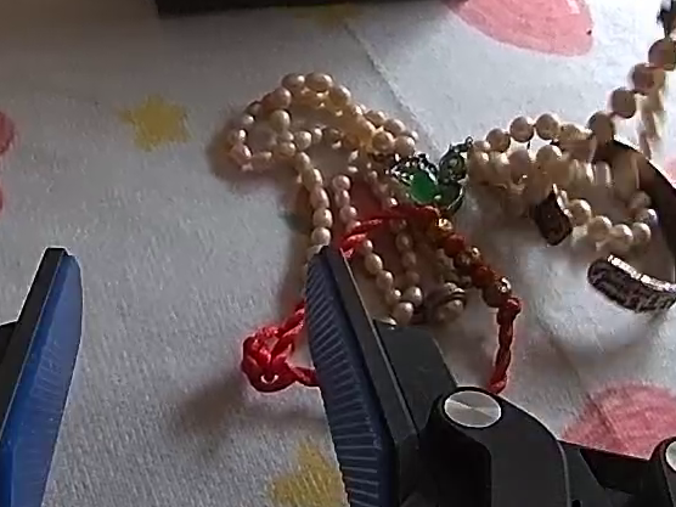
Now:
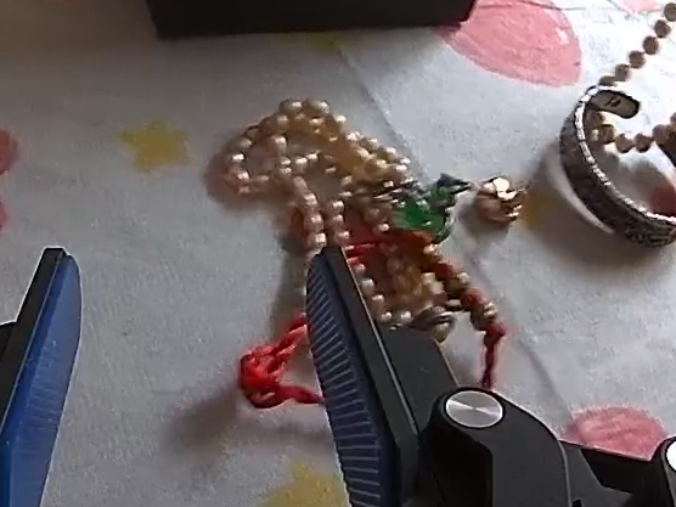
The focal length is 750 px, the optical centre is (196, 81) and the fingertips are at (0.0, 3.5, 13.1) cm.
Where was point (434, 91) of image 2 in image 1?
[443, 62]
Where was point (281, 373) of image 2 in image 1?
[287, 355]
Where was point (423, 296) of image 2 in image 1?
[434, 272]
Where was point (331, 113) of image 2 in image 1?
[336, 87]
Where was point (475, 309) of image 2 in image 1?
[488, 285]
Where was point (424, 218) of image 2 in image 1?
[434, 191]
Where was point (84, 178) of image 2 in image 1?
[82, 159]
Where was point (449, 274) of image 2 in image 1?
[460, 249]
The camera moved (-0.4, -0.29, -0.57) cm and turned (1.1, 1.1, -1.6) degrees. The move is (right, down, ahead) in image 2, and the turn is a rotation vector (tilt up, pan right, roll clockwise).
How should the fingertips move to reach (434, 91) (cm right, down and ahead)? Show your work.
In image 1: (443, 62)
Lens distortion: small
With the camera's turn undone = (443, 62) rotated by (-1.1, -1.1, 1.6) degrees = (427, 83)
Disparity in y = 83 - 91 = -8 px, too small to triangulate
Depth: about 24.8 cm
Right of the camera: about 8.2 cm
Down from the camera: about 0.3 cm
Offset = (right, down, depth) - fingertips = (8.2, 0.3, 24.8) - (0.0, 3.5, 13.1) = (8.2, -3.2, 11.7) cm
Would closing now pinch that exact spot? no
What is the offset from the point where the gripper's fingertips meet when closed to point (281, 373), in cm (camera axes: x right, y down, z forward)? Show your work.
In image 1: (287, 355)
Lens distortion: large, but it mostly cancels out here
With the camera's turn undone = (287, 355) rotated by (-1.1, -1.1, 1.6) degrees = (265, 373)
Disparity in x = 265 - 281 = -16 px
Pixels from centre = 265 - 196 = 69 px
Depth = (focal length * move right - pixels from centre * move ahead) / disparity = (750 * (-0.4) - 69 * (-0.57)) / (-16) = (-300 - (-39.33)) / (-16) = -260.67 / (-16) = 16.3 cm
Right of the camera: about 2.0 cm
Down from the camera: about 6.7 cm
Offset = (right, down, depth) - fingertips = (2.0, 6.7, 16.3) - (0.0, 3.5, 13.1) = (2.0, 3.2, 3.2) cm
Would closing now pinch that exact spot? no
